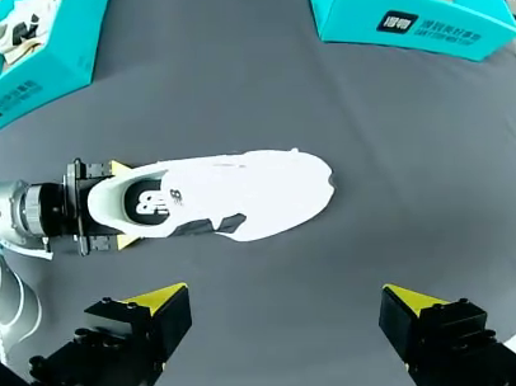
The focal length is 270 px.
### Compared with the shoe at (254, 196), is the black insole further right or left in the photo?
left

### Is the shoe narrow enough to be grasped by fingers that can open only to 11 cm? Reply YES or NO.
YES

